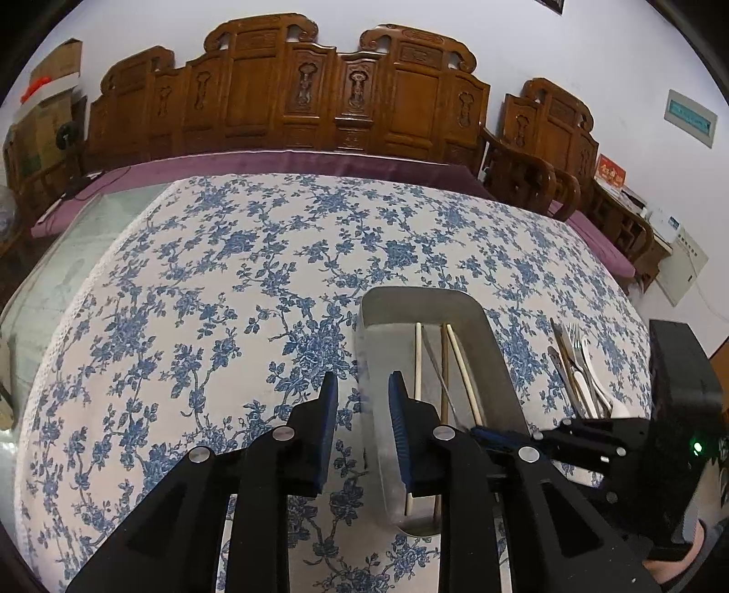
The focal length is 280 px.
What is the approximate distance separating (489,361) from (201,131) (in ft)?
4.53

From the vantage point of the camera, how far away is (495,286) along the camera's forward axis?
0.38m

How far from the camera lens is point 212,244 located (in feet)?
1.16

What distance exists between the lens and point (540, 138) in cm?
102.5

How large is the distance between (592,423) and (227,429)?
282 millimetres

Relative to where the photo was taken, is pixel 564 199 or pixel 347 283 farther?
pixel 564 199

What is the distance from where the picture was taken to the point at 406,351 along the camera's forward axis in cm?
27.8

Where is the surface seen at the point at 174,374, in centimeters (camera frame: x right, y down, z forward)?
(-18.2, 6.2, 22.0)

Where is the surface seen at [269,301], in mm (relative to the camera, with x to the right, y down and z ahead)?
(-104, -10, 297)

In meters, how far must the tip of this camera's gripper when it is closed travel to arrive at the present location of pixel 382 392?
0.12

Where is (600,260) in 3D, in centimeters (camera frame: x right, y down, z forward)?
(91.3, -19.4, 78.2)

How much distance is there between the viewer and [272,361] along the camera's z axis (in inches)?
9.80

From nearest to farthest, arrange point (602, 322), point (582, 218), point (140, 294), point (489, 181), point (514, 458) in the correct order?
1. point (514, 458)
2. point (140, 294)
3. point (602, 322)
4. point (489, 181)
5. point (582, 218)

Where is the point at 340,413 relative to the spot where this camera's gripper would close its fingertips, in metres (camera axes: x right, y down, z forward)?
(-0.020, 0.053, 0.097)

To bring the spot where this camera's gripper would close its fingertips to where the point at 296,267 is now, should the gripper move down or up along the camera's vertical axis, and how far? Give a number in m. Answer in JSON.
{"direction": "up", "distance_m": 0.088}

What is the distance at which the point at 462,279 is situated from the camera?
0.38 meters

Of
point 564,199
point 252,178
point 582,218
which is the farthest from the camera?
point 582,218

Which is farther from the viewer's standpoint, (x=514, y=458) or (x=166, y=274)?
(x=166, y=274)

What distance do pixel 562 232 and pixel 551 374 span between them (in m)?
0.53

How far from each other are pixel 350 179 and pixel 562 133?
1.34 metres

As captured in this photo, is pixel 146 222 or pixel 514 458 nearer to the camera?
pixel 514 458

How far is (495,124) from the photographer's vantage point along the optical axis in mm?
1050

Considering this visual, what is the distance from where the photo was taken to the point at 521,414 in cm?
19.0

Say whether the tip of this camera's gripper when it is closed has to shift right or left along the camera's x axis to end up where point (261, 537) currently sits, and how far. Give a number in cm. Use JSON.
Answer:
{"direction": "left", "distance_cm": 2.1}

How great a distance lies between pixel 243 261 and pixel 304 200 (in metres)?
0.19

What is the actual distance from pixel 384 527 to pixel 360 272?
0.28 m

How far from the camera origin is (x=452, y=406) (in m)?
0.24
